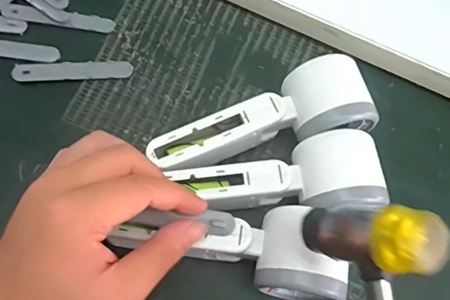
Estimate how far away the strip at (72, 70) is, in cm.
37.4
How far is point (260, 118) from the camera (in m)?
0.308
